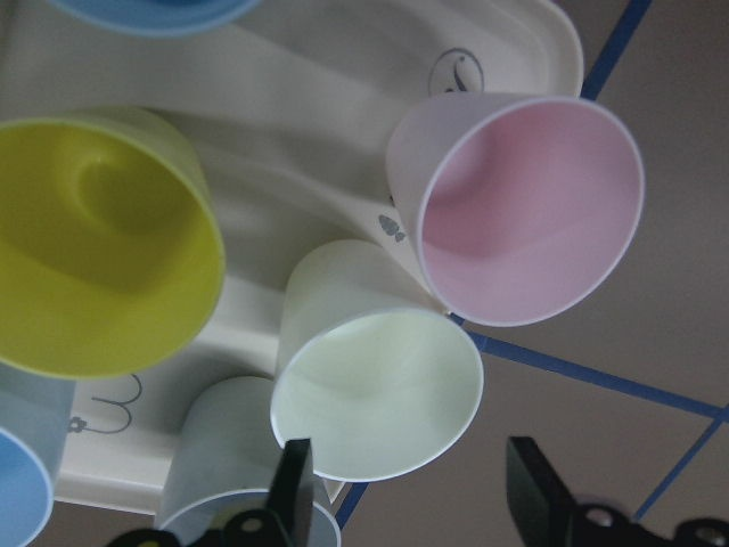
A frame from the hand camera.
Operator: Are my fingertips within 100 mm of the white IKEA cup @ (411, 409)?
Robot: yep
